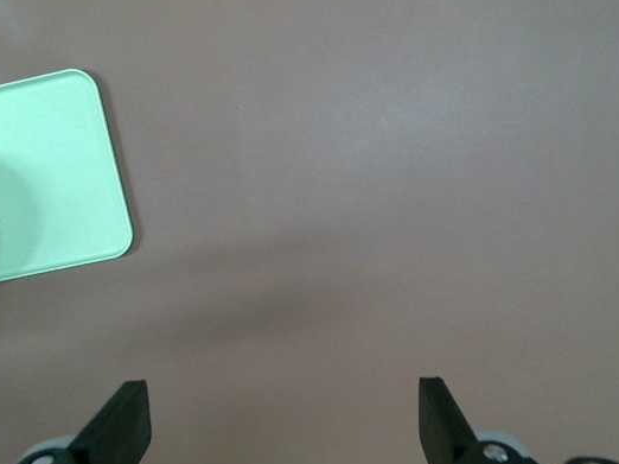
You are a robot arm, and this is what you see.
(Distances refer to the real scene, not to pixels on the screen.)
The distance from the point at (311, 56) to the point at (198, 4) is 0.167 m.
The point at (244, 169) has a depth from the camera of 0.632 m.
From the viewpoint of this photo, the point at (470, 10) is 0.585 m away.
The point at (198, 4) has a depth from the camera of 0.605 m.
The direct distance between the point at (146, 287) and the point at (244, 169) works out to 0.224 m.
